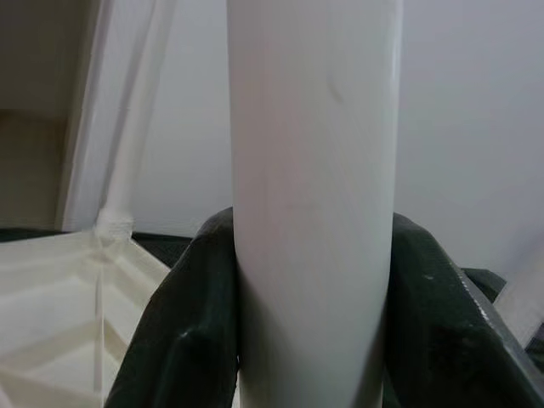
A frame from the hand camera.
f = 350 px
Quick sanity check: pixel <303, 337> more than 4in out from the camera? nope
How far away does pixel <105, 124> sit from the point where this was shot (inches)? 19.4in
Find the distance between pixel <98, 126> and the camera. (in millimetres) 489mm
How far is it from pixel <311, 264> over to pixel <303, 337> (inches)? 0.6in
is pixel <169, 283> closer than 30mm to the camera nope
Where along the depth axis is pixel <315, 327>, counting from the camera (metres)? 0.061m
